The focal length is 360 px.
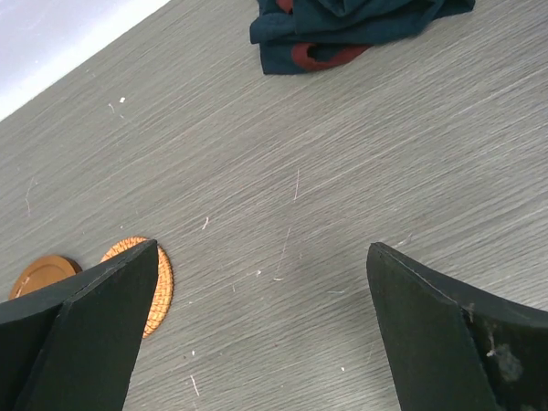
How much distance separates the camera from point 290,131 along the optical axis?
327 millimetres

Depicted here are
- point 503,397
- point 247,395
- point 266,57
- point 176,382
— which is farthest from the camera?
point 266,57

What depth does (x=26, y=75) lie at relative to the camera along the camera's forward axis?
1.610 feet

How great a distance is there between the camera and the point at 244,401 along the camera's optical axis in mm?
269

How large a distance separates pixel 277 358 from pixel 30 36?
1.621ft

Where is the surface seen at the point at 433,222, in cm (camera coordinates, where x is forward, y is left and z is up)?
(25.9, -11.4, -1.2)

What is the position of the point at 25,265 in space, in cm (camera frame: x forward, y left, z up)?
(40.4, 28.8, -6.9)

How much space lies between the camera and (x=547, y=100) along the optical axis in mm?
256

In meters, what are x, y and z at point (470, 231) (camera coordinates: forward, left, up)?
(0.248, -0.135, -0.018)

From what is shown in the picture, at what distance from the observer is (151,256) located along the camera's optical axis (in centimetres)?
14.2

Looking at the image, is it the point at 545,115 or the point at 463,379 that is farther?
the point at 545,115

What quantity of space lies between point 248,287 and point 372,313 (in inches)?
3.92

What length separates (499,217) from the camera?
0.802 feet

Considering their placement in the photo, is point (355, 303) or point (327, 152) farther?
point (327, 152)

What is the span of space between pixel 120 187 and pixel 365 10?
0.29 m

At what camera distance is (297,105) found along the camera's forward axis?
333mm

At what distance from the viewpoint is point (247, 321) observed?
0.942ft

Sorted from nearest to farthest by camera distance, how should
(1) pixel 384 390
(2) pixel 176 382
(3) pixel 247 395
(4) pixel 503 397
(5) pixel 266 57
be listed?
1. (4) pixel 503 397
2. (1) pixel 384 390
3. (3) pixel 247 395
4. (2) pixel 176 382
5. (5) pixel 266 57

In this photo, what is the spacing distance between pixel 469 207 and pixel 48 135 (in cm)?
49.0

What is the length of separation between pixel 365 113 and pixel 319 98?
47mm

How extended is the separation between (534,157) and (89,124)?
17.83 inches

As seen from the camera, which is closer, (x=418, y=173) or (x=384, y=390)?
(x=384, y=390)

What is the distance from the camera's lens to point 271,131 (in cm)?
33.4
